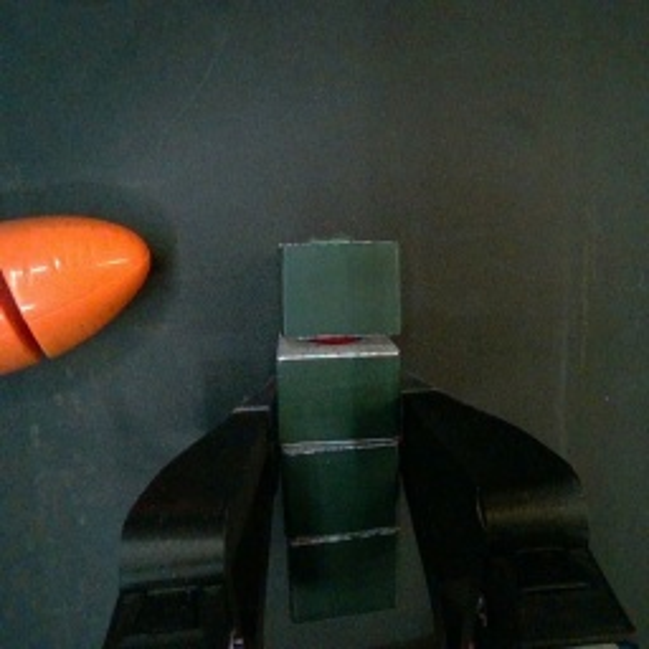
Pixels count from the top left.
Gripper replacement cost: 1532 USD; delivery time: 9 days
- Depth to point x=178, y=313, please. Use centimetres.
- 16.0 cm
- I'd like the distance from the camera to the carrot at x=67, y=287. Use centimetres.
- 13.0 cm
- Estimate the camera's range to point x=584, y=470. Use centimetres.
- 18.9 cm
- So how far away from us is point x=427, y=49 in this picture in centimetres?
- 16.3 cm
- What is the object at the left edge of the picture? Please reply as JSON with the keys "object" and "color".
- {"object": "smooth, shiny rounded item with a tapered end, possibly a toy carrot", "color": "orange"}
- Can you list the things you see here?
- Dark green blocks, black gripper fingers, a shiny orange tapered object, a dark surface
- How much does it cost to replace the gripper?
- 1532 USD
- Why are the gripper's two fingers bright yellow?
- The gripper's fingers aren't yellow; they are black.
